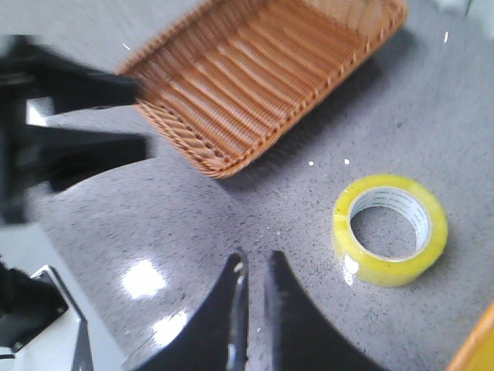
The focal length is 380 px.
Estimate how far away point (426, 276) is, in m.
0.39
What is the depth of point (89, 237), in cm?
47.7
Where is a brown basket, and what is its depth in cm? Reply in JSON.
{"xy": [230, 77], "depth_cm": 54.3}
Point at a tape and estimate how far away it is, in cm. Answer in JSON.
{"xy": [400, 193], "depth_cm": 39.8}
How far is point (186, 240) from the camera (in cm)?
45.4
